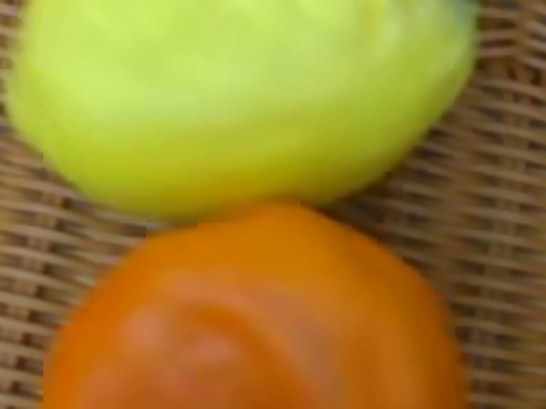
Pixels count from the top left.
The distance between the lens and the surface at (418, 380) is 16.2 cm.
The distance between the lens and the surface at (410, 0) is 17.6 cm.
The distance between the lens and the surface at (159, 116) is 16.5 cm.
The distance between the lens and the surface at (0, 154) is 22.2 cm.
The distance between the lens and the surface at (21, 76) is 17.3 cm.
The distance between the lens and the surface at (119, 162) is 17.0 cm.
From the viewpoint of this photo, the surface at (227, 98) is 16.4 cm away.
